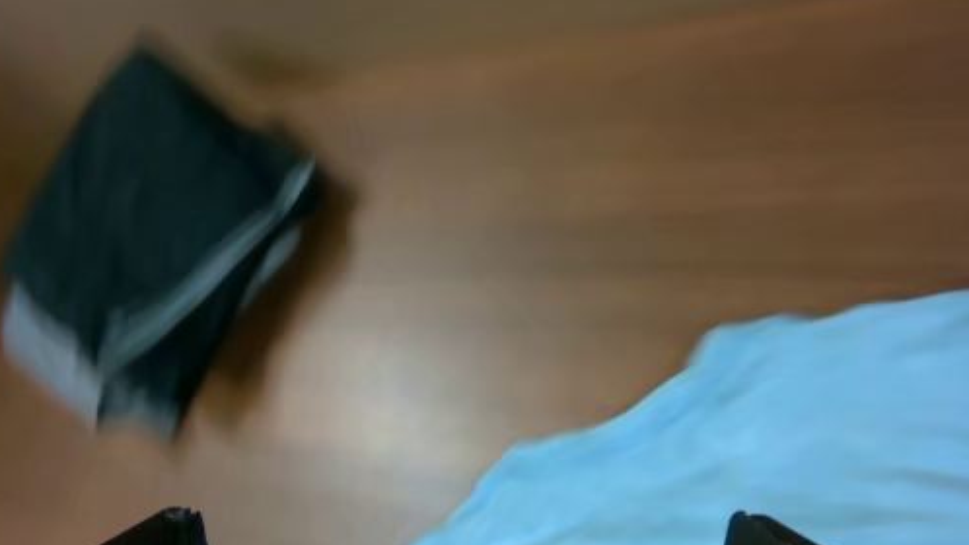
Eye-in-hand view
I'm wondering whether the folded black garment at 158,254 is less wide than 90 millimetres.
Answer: nope
